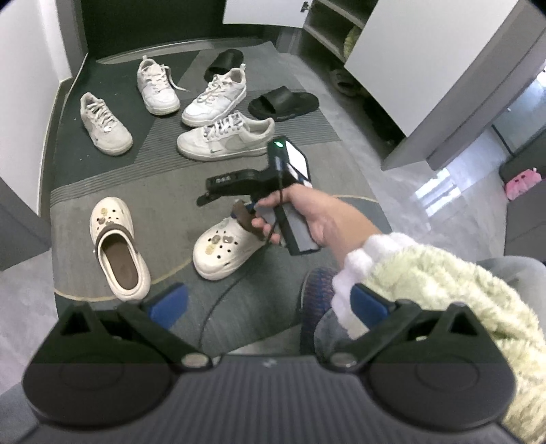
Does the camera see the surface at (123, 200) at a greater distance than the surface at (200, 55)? no
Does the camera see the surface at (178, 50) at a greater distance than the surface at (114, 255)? yes
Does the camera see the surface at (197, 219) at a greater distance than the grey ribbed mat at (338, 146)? no
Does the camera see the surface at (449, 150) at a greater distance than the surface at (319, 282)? yes
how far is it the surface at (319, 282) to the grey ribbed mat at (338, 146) 51.1 centimetres
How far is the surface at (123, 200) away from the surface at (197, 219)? 21.4 centimetres
